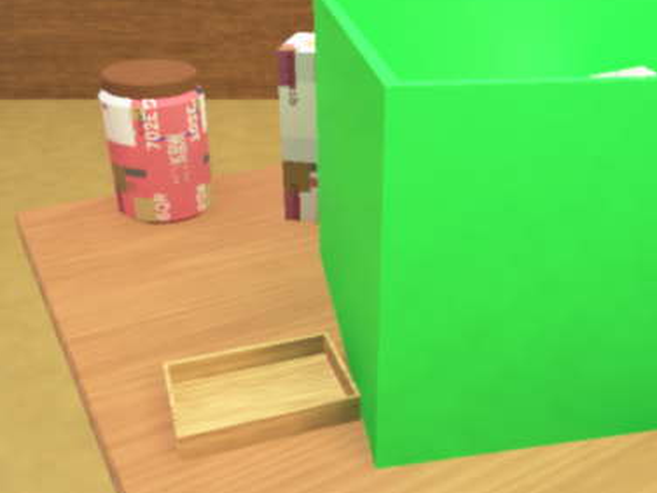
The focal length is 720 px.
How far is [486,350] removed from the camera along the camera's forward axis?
1.244 ft

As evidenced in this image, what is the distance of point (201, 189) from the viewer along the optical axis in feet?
2.265

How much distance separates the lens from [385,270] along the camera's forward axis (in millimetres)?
347

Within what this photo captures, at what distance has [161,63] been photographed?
26.78 inches

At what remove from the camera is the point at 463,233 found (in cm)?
34.4

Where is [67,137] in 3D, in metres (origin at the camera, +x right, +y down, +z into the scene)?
(-0.914, -0.384, 2.687)

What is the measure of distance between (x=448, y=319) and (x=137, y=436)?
203mm

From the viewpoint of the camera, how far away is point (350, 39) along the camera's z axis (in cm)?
38.7

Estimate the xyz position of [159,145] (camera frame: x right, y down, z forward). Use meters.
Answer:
(-0.144, -0.086, 0.648)

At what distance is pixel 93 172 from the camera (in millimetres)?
2401

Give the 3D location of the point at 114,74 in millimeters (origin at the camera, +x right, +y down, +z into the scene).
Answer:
(-181, -147, 647)

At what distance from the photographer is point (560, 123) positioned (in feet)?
1.060

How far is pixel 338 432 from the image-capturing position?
1.432 feet

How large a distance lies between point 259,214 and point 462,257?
38.2 centimetres
